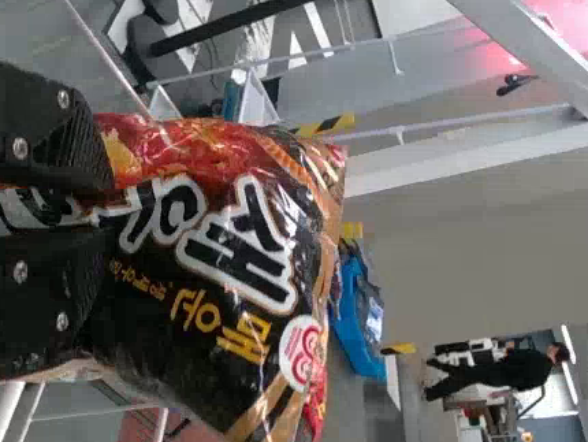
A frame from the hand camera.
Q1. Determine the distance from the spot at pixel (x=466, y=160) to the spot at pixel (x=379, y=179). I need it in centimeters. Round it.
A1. 4 cm

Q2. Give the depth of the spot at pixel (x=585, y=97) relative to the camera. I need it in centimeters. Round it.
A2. 23 cm

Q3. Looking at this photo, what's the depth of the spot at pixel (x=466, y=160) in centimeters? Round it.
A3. 26 cm

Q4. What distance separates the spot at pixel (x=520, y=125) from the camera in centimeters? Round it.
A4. 25 cm

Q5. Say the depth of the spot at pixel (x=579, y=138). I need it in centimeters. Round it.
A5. 24 cm

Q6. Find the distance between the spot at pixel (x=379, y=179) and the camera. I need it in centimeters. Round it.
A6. 27 cm

